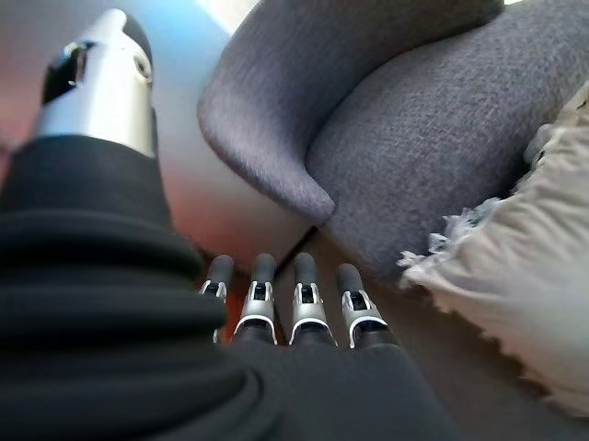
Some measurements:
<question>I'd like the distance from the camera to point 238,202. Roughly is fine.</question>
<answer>around 49 inches</answer>
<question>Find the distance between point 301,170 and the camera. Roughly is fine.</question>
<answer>around 30 inches</answer>
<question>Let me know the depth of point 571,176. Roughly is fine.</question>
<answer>around 15 inches</answer>
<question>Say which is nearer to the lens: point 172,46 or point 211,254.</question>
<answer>point 172,46</answer>
